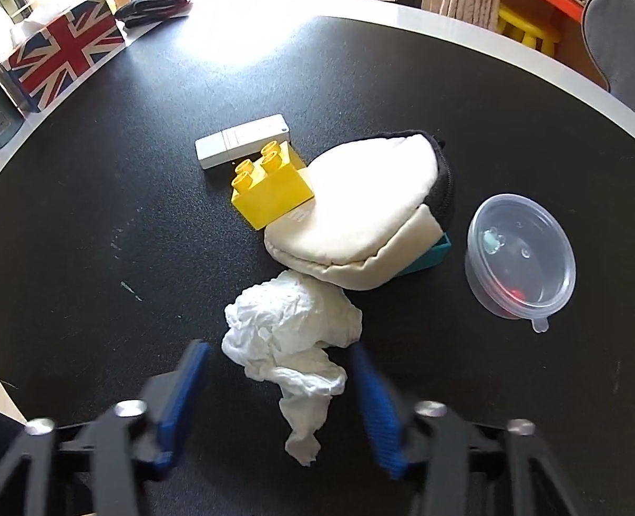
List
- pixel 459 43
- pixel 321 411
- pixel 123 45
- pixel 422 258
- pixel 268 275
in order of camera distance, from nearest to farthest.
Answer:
pixel 321 411 < pixel 422 258 < pixel 268 275 < pixel 459 43 < pixel 123 45

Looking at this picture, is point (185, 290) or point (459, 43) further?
point (459, 43)

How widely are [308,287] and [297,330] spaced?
17 mm

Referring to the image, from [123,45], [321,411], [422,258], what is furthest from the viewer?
[123,45]

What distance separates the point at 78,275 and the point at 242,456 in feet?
0.45

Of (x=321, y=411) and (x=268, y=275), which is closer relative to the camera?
(x=321, y=411)

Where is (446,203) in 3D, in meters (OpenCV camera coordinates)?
(0.043, -0.018, 0.101)

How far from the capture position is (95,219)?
17.0cm

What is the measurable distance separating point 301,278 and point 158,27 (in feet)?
1.47

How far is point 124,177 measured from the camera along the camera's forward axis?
186 mm

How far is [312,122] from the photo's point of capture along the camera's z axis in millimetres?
198

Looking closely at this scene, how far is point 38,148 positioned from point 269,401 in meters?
0.33

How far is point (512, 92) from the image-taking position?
0.22 metres

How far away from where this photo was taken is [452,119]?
197 mm

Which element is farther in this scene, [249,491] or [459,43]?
[459,43]

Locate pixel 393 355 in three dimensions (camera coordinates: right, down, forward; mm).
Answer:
(33, 41, 130)

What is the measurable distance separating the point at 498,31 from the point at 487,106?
44.31 inches

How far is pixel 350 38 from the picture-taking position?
0.849 feet

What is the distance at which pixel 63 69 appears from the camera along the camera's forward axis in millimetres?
261

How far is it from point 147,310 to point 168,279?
19 mm

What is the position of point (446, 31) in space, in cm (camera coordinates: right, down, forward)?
(15.1, -25.0, 27.4)

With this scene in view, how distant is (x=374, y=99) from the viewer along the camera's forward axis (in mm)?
208

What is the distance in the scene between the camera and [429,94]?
8.33 inches
